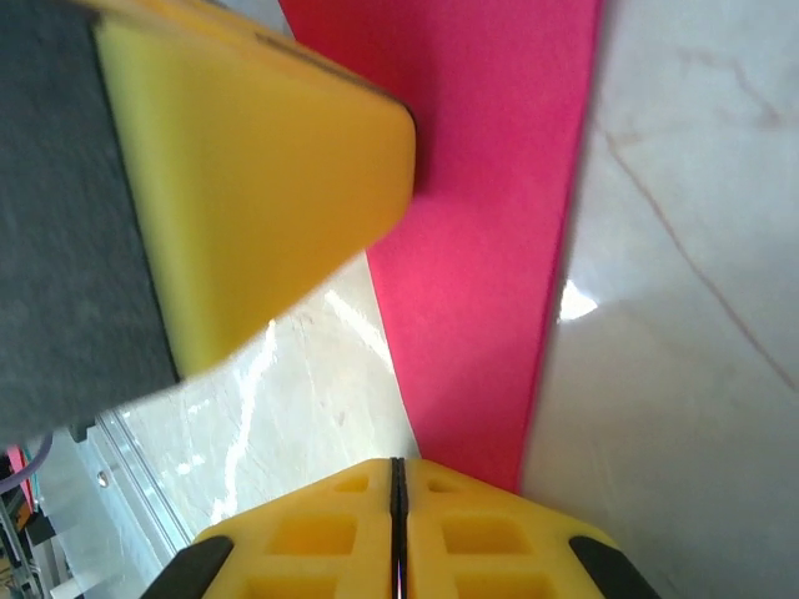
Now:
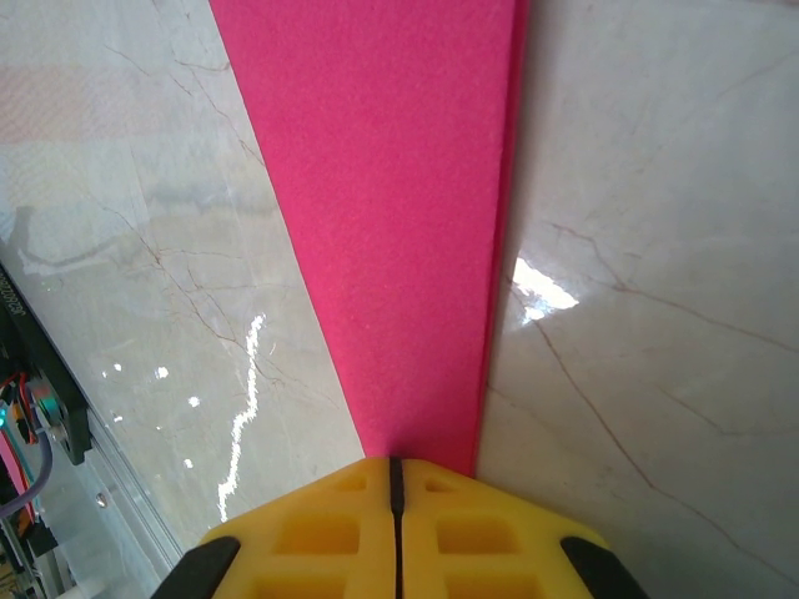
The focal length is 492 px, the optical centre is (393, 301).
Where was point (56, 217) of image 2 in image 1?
hidden
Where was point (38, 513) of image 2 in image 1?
[37, 502]
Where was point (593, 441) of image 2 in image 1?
[712, 336]
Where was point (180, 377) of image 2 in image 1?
hidden
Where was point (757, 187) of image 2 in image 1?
out of view
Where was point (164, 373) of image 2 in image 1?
hidden
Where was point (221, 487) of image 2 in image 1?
[232, 452]
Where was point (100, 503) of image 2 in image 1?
[101, 482]
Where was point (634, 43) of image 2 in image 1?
out of view
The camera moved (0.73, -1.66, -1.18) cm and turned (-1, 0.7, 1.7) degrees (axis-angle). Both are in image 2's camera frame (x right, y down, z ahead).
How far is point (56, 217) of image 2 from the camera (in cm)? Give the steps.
Match in image 1: hidden, so can't triangulate
Estimated depth ≈ 19.9 cm
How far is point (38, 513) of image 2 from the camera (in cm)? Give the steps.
Match in image 1: (37, 502)
Lens distortion: small
Corrected for the turn = (37, 502) rotated by (1, -0.7, -1.7) degrees = (36, 504)
Parallax in y = 504 - 513 = -9 px, too small to triangulate
Estimated depth ≈ 67.6 cm
